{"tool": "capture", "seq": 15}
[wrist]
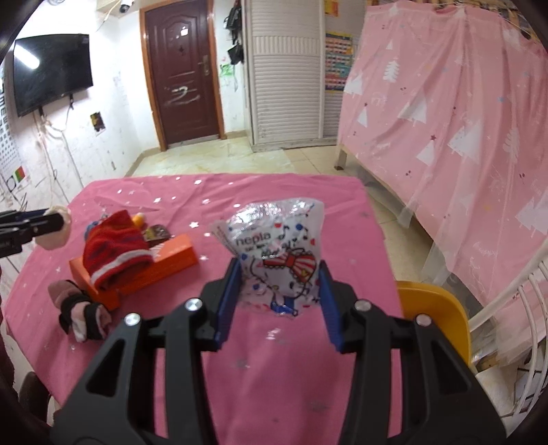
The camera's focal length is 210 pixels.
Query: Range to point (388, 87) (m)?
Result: Approximately 1.04 m.
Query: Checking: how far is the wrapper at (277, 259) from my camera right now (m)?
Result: Approximately 0.11 m.
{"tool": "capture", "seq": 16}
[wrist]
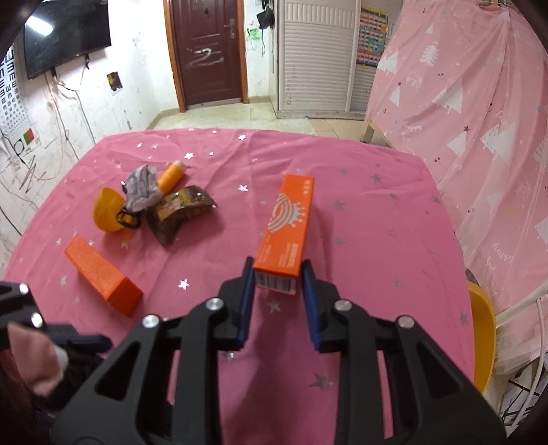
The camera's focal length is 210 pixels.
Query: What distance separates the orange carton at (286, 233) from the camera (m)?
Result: Approximately 0.12 m.
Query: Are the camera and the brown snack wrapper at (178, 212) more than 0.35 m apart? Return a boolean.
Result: False
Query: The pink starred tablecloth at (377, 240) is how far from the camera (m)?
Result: Approximately 0.16 m.
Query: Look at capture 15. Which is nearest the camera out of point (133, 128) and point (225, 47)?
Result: Point (225, 47).
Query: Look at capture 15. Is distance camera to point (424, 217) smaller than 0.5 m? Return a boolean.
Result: False
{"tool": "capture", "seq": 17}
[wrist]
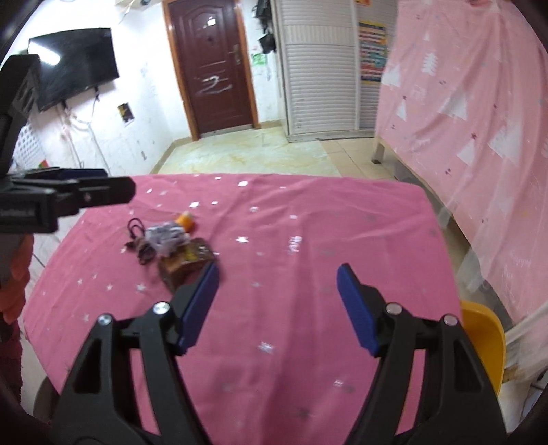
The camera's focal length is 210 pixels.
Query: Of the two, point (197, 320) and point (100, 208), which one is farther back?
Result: Point (100, 208).
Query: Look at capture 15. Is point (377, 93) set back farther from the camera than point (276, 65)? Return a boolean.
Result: False
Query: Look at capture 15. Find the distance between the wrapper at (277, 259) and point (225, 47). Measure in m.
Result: Approximately 2.68 m.
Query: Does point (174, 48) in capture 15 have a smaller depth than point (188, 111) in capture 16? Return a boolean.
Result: True
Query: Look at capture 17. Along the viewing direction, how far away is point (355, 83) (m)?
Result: Approximately 1.70 m.
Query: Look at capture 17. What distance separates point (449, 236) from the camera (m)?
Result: Approximately 1.00 m.
